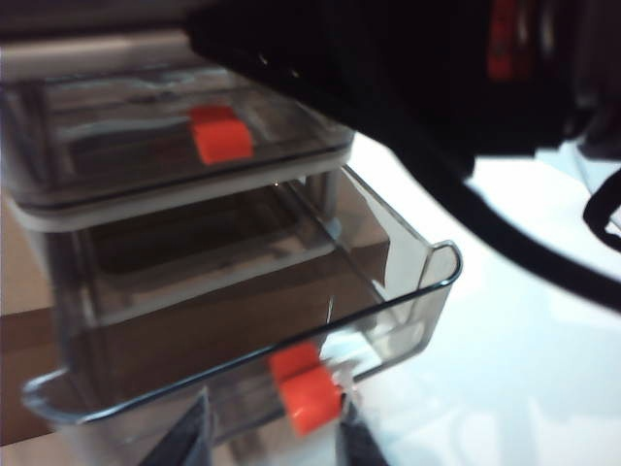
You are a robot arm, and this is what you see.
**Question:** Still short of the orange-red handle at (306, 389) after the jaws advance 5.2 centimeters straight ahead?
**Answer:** no

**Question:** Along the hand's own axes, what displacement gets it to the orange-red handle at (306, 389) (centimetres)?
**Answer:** right: 0.5 centimeters, down: 2.6 centimeters, forward: 2.9 centimeters

